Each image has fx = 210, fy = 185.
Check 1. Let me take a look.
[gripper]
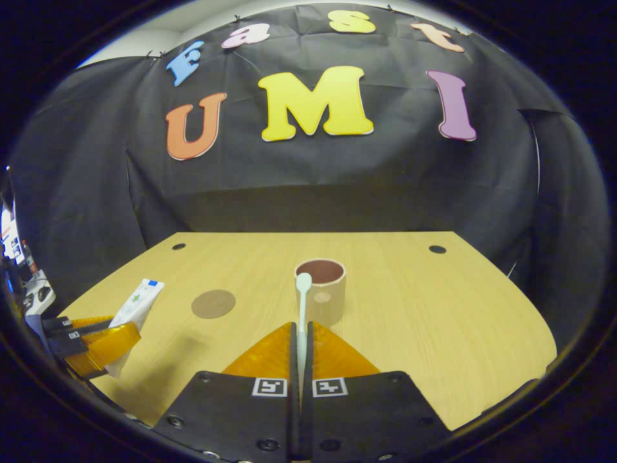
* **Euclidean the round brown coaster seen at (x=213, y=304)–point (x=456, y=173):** 781 millimeters
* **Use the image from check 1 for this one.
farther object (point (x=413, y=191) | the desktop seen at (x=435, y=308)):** point (x=413, y=191)
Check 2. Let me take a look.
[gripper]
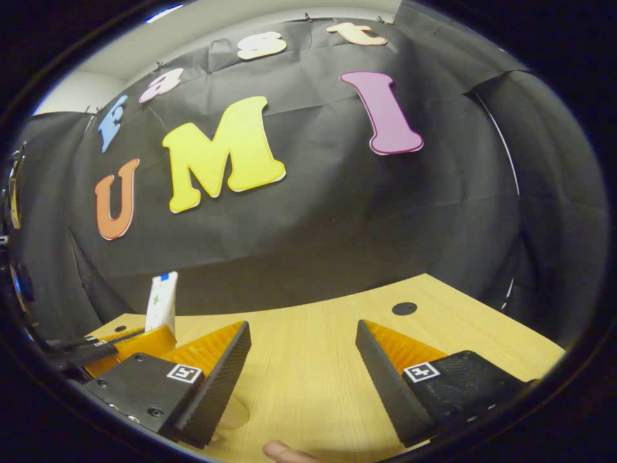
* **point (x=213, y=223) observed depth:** 470 millimeters
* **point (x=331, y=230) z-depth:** 467 millimeters
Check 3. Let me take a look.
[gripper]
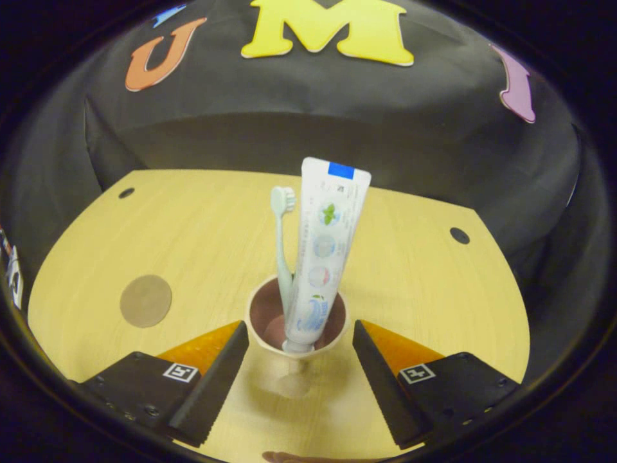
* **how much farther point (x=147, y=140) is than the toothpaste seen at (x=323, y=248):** 317 millimeters
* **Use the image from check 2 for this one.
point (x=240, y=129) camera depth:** 458 millimeters
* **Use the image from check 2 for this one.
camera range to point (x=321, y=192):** 459 millimeters
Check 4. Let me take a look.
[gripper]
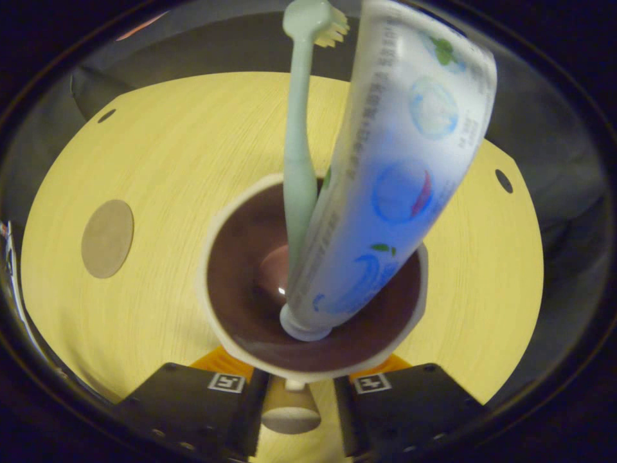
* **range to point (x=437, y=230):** 201 millimeters
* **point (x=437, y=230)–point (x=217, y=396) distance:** 241 millimeters
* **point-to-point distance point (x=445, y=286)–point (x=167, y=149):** 363 millimeters
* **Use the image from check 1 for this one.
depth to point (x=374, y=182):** 600 millimeters
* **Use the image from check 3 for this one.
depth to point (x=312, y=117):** 372 millimeters
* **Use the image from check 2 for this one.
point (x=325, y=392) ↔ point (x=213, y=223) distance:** 453 millimeters
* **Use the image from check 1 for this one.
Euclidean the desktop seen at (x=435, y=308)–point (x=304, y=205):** 492 millimeters
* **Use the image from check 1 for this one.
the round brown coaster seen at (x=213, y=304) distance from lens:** 357 millimeters
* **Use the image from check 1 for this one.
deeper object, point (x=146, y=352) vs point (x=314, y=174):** point (x=314, y=174)
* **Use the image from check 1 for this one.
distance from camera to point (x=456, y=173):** 539 millimeters
